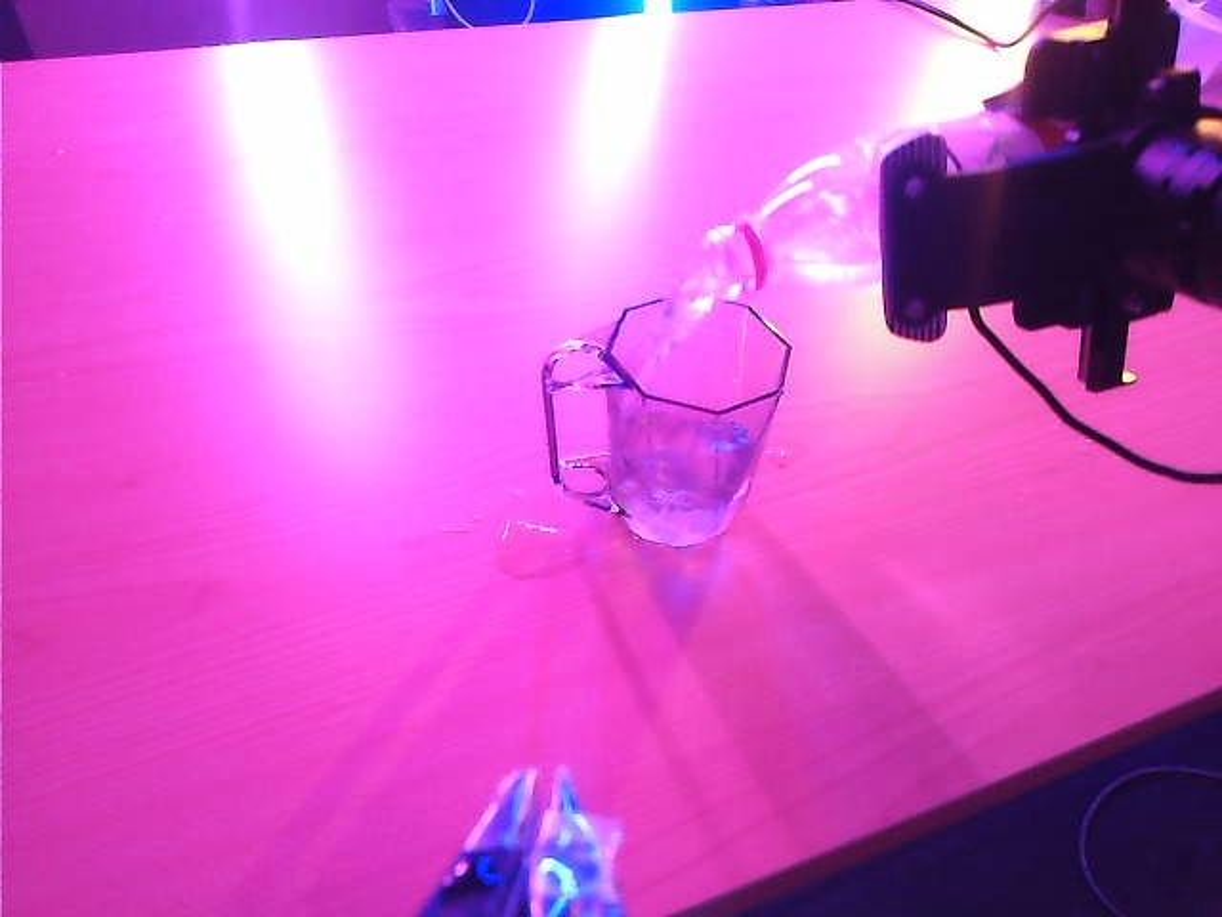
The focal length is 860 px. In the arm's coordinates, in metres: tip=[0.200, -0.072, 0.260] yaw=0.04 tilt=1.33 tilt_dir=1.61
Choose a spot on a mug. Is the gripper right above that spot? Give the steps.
Mug: pixel (682, 446)
Where the gripper would land: below the picture
Offset right in the picture: about 0.035 m
Offset up in the picture: about 0.233 m
Picture right, in the arm's axes = (cos(yaw), sin(yaw)) = (cos(0.04), sin(0.04)) = (0.999, 0.040)
Picture up, in the arm's axes = (-sin(yaw), cos(yaw)) = (-0.040, 0.999)
Move = offset right * picture right + offset up * picture up = 0.035 * (0.999, 0.040) + 0.233 * (-0.040, 0.999) = (0.026, 0.234) m
New position = tip + move = (0.200, -0.072) + (0.026, 0.234) = (0.226, 0.162) m
Distance to move = sqrt(0.026^2 + 0.234^2) = 0.235 m
Lined up (within 0.02 m)? 0.235 >= 0.02, so no
